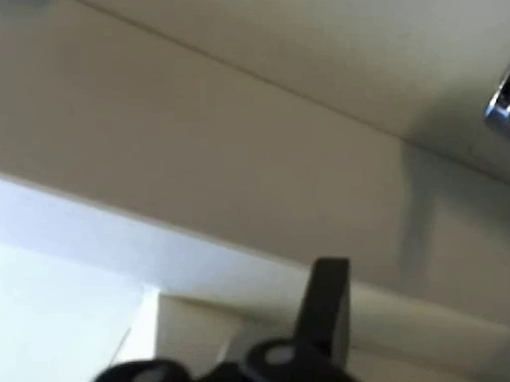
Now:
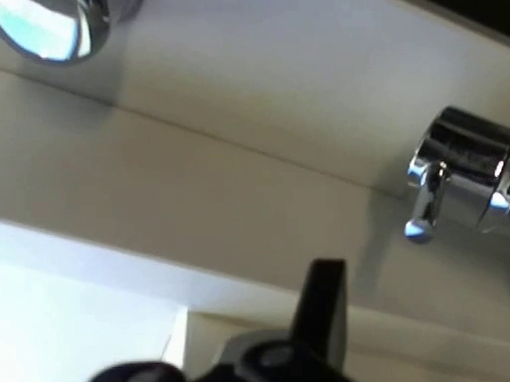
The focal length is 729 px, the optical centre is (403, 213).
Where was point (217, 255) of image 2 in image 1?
[207, 214]
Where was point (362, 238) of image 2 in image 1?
[399, 206]
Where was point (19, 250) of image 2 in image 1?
out of view
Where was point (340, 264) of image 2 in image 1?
on the gripper
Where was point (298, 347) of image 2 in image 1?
on the gripper
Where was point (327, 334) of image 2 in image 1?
on the gripper
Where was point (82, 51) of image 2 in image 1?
out of view
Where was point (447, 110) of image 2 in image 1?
out of view
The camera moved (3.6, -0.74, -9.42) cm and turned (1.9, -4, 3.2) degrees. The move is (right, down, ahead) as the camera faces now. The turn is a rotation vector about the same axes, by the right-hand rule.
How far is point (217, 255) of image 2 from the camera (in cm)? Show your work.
In image 1: (207, 214)
Lens distortion: small
Corrected for the turn = (207, 214) rotated by (-1.9, 4, -3.2) degrees = (262, 247)
Parallax in x = 262 - 217 = 45 px
Pixels from centre = 262 - 403 = -141 px
Depth = (focal length × move right - pixels from centre × move ahead) / parallax = (729 × 3.6 - (-141) × (-9.42)) / 45 = (2624.4 - 1328.22) / 45 = 1296.18 / 45 = 28.8 cm
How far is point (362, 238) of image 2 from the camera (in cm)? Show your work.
In image 1: (399, 206)
Lens distortion: small
Corrected for the turn = (399, 206) rotated by (-1.9, 4, -3.2) degrees = (450, 229)
Parallax in x = 450 - 362 = 88 px
Pixels from centre = 450 - 403 = 47 px
Depth = (focal length × move right - pixels from centre × move ahead) / parallax = (729 × 3.6 - 47 × (-9.42)) / 88 = (2624.4 - (-442.74)) / 88 = 3067.14 / 88 = 34.9 cm
